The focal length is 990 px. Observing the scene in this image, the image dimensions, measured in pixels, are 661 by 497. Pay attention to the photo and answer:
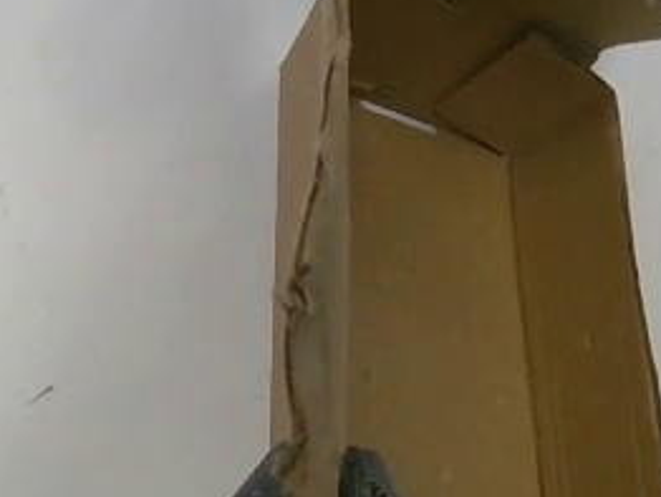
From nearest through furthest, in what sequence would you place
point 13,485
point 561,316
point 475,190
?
1. point 13,485
2. point 561,316
3. point 475,190

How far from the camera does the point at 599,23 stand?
29.2 centimetres

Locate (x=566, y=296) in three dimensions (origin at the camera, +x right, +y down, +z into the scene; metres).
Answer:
(0.074, 0.015, 0.309)

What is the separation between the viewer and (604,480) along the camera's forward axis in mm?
270

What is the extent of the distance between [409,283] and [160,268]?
0.262ft

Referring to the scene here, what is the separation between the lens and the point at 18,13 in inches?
14.47

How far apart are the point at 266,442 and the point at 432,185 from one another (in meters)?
0.11

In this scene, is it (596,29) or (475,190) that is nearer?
(596,29)

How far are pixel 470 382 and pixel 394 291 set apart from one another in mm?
38

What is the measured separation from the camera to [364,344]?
0.30 meters

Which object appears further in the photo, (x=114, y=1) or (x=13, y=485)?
(x=114, y=1)

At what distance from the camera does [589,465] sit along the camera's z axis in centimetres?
27.7

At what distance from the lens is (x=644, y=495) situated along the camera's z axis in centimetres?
25.6

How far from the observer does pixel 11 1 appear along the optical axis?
0.37 m

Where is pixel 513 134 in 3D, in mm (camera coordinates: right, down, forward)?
(63, -39, 344)

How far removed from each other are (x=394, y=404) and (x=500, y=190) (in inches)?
3.76

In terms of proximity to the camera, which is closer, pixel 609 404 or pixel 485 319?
pixel 609 404

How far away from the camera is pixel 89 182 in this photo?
0.33 m

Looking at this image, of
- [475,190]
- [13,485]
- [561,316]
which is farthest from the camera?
[475,190]

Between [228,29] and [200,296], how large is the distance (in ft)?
0.38

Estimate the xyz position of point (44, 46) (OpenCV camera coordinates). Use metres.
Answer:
(-0.101, -0.070, 0.361)

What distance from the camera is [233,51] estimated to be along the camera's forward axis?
0.37 metres

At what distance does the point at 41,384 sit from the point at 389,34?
5.89 inches
